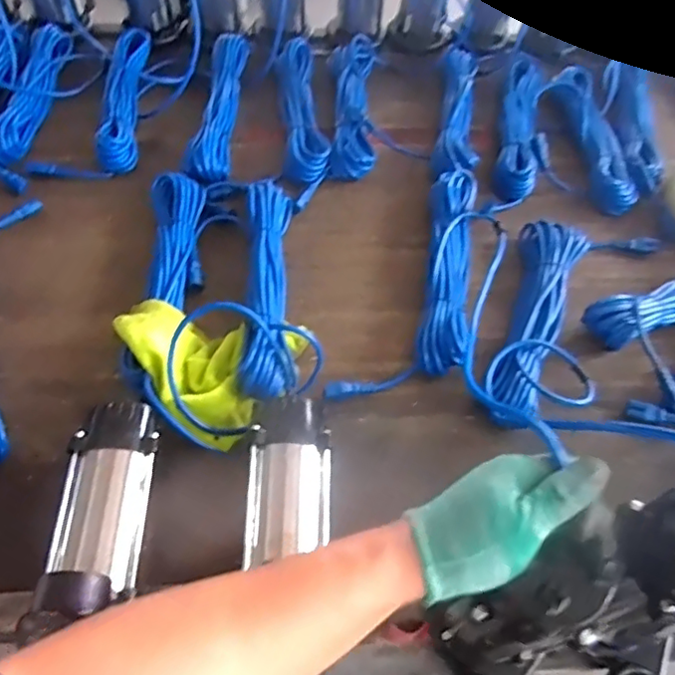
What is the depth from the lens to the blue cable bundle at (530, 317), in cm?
79.6
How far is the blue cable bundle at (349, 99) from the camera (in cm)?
103.7
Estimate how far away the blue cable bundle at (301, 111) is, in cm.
100.7
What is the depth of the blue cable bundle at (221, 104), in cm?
99.1
